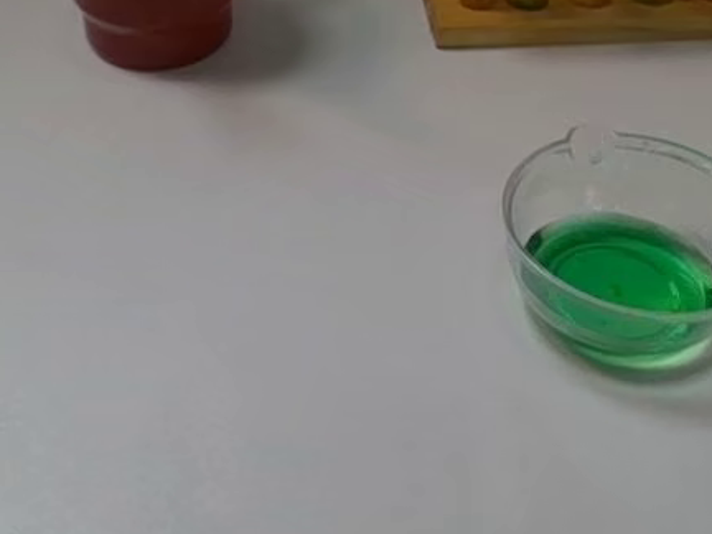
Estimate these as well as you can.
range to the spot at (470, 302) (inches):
15
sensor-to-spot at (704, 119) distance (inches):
19
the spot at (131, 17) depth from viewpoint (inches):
18
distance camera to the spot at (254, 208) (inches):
16
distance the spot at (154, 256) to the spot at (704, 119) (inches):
10
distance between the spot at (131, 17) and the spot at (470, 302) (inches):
8
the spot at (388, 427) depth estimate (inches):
14
